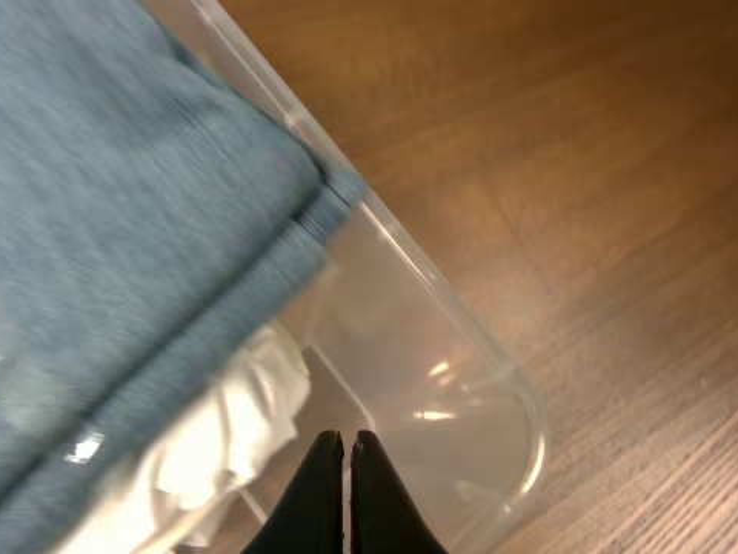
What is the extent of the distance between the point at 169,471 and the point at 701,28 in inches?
21.57

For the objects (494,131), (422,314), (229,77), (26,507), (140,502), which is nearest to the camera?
(26,507)

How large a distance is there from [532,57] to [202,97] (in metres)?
0.333

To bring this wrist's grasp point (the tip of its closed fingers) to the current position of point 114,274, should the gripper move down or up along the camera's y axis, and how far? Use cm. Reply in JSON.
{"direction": "up", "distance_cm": 3.5}

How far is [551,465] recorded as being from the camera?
289 mm

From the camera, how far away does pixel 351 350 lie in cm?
28.6

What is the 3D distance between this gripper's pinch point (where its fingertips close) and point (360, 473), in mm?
21

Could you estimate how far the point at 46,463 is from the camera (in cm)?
11.9

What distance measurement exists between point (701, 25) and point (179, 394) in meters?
0.540

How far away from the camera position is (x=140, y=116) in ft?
0.451

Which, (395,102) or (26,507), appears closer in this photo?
(26,507)

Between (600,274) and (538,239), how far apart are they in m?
0.048

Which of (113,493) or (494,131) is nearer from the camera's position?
(113,493)

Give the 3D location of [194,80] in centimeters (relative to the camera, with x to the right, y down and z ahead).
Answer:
(-5.0, -5.6, 14.0)

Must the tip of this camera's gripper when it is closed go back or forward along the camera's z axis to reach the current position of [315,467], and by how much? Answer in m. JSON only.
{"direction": "back", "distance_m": 0.019}

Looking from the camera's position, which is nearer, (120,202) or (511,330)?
(120,202)

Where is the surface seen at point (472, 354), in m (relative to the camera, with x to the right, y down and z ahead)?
(0.062, 0.046, 0.301)

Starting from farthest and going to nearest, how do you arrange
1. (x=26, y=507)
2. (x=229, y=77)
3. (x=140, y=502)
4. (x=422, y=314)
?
(x=229, y=77), (x=422, y=314), (x=140, y=502), (x=26, y=507)

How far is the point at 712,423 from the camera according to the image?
1.056 feet

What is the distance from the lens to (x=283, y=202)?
146 millimetres

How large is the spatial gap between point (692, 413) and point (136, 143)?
350 millimetres

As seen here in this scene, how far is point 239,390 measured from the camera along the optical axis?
160mm

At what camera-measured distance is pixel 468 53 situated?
38.1cm

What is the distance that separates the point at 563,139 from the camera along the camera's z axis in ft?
1.224

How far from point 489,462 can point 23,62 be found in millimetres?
275

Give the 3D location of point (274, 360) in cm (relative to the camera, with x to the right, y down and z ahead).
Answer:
(-3.4, 3.0, 17.7)

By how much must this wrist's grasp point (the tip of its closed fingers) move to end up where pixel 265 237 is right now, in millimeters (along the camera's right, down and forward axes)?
(-26, -45, 48)
